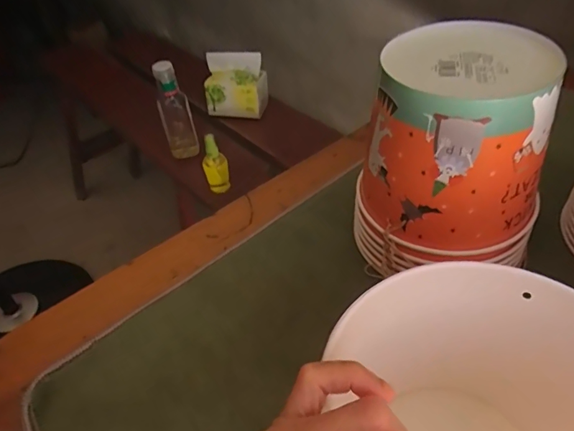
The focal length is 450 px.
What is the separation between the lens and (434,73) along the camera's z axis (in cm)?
35.1

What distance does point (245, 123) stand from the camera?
1158mm

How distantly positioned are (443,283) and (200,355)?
0.221 m

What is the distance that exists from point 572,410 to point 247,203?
1.213 ft

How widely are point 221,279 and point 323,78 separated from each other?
1.016 metres

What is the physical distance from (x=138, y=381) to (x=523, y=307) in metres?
0.294

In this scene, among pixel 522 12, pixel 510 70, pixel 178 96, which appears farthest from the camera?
pixel 178 96

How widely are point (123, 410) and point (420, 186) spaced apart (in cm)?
29.2

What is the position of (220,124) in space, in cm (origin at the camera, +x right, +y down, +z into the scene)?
(-16.5, -22.5, 111.2)

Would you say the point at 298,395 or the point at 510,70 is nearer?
the point at 298,395

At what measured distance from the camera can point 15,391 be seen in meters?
0.388

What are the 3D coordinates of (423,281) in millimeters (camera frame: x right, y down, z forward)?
(81, 39, 267)

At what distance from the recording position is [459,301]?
27.5 cm

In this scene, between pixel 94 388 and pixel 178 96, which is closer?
pixel 94 388

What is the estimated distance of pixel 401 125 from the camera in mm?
338

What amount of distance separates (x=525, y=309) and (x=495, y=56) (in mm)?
199

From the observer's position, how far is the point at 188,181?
43.25 inches

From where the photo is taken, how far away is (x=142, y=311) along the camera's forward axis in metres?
0.424

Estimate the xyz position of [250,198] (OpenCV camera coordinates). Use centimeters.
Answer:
(-4.4, -2.1, 54.2)

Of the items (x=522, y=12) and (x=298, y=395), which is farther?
(x=522, y=12)

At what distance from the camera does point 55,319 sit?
0.432m

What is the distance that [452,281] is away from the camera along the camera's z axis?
0.269 metres

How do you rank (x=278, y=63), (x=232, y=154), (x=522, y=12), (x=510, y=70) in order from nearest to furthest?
(x=510, y=70) < (x=522, y=12) < (x=232, y=154) < (x=278, y=63)
